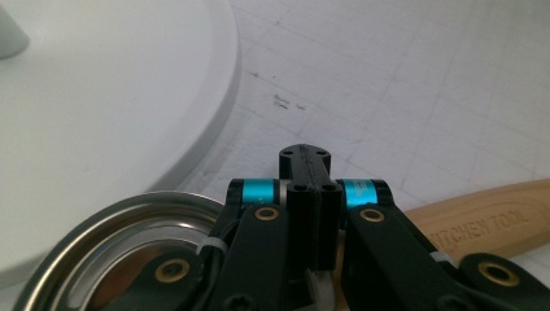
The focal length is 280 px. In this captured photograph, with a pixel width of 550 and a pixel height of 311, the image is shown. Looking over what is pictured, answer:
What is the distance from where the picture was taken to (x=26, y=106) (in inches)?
4.40

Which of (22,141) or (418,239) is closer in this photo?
(418,239)

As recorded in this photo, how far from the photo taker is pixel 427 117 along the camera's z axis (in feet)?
0.440

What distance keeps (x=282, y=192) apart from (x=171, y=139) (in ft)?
0.177

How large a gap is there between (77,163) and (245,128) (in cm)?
6.5

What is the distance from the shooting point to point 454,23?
170 millimetres

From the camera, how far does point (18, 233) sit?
88mm

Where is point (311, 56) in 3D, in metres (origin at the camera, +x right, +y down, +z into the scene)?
(0.019, -0.053, 0.149)

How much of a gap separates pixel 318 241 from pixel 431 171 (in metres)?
0.073

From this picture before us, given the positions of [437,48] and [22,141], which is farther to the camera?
[437,48]

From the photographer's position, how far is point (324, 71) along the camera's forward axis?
5.69 inches

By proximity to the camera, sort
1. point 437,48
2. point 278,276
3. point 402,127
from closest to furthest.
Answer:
point 278,276, point 402,127, point 437,48

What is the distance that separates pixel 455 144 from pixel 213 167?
10.9 cm

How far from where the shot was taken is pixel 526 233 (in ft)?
0.284

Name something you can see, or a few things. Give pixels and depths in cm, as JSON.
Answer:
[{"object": "metal bowl", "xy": [122, 239], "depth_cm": 8.2}, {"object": "wooden handle", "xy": [484, 215], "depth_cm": 8.7}]

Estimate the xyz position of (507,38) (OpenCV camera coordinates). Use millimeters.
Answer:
(139, -70, 167)

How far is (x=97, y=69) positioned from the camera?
124 millimetres

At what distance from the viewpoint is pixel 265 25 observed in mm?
160
